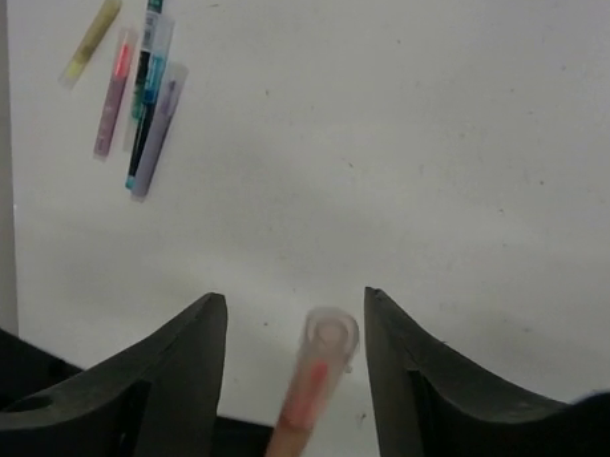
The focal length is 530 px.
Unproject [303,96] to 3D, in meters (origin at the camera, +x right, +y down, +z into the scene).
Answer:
(-0.001, -0.076, 0.304)

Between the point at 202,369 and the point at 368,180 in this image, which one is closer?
the point at 202,369

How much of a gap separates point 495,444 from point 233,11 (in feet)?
1.123

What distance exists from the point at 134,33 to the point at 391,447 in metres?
0.409

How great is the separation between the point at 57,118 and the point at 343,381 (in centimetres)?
41.5

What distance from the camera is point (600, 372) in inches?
8.07

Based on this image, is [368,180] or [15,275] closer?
[368,180]

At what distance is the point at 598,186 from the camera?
0.201 m

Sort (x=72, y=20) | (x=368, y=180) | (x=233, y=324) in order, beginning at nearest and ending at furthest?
(x=368, y=180) → (x=233, y=324) → (x=72, y=20)

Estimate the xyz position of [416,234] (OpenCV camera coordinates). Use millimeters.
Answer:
(55, 3, 259)

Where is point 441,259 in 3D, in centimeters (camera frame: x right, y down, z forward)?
(6.6, 1.5, 25.1)

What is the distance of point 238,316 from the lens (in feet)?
1.181

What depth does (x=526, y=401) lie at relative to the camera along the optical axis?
70 millimetres

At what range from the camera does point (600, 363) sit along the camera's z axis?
0.672 feet

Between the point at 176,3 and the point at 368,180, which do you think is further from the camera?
the point at 176,3

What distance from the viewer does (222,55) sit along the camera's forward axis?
0.351m

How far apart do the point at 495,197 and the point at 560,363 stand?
2.96 inches

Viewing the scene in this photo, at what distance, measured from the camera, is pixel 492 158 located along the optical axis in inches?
9.05

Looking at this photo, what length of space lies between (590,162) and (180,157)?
28.2 centimetres

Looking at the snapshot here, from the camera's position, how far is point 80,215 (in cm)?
51.8

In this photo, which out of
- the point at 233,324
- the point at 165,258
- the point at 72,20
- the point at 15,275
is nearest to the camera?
the point at 233,324

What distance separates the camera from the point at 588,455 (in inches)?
1.38

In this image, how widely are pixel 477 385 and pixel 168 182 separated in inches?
14.14
